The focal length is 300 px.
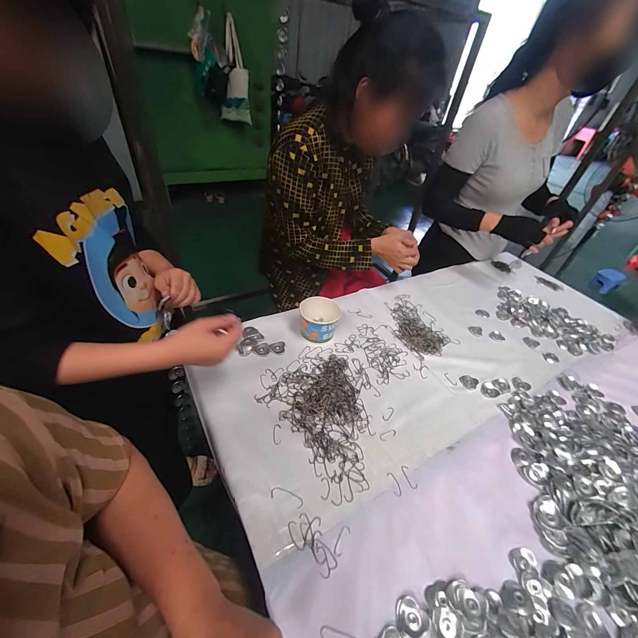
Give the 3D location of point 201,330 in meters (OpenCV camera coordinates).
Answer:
(-0.169, 0.017, 0.426)

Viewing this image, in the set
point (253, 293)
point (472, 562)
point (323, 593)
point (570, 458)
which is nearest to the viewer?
point (323, 593)

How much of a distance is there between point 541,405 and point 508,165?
0.662m

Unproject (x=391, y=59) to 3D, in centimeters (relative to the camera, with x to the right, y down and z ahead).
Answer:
(13.9, -49.5, 56.4)

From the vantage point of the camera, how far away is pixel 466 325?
2.653ft

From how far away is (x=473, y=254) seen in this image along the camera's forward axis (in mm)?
1046

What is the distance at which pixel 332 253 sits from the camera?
2.669 feet

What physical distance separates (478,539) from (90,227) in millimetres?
736

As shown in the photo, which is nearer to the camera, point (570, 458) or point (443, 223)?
point (570, 458)

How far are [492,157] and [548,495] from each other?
0.817m

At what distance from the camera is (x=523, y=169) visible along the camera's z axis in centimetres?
86.0

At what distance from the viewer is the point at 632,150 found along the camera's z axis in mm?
1501

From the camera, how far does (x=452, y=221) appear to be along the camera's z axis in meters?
0.996

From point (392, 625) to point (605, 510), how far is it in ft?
1.196

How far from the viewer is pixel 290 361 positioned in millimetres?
635

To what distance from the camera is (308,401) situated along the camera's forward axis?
56.2 cm

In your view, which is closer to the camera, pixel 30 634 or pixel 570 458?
pixel 30 634

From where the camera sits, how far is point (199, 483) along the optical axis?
110.4 cm

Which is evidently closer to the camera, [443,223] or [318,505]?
[318,505]

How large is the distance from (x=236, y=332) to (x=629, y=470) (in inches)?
27.15

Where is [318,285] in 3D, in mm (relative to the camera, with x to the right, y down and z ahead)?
(-3, -107, 939)

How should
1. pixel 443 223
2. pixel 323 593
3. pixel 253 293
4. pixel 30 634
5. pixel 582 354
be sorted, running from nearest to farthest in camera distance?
pixel 30 634
pixel 323 593
pixel 582 354
pixel 443 223
pixel 253 293

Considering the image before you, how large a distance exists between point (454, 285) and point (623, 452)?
0.549 metres
